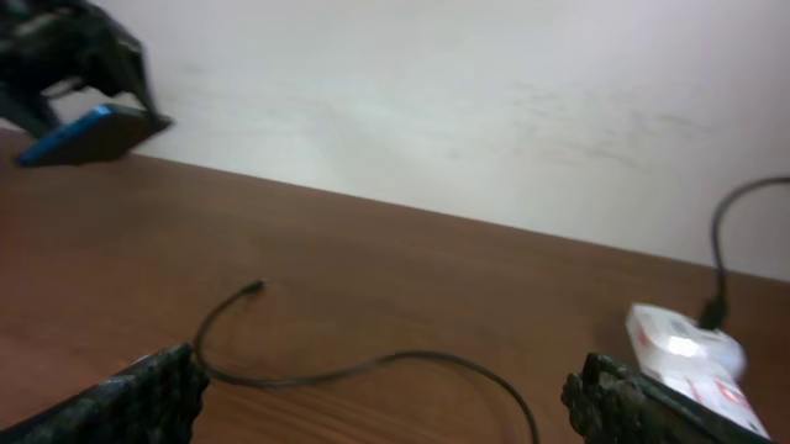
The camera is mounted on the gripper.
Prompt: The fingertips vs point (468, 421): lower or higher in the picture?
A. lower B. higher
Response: B

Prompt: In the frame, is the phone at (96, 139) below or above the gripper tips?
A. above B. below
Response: A

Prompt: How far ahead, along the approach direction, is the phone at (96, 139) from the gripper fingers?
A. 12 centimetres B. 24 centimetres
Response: B

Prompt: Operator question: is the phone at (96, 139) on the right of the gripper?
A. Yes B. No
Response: B

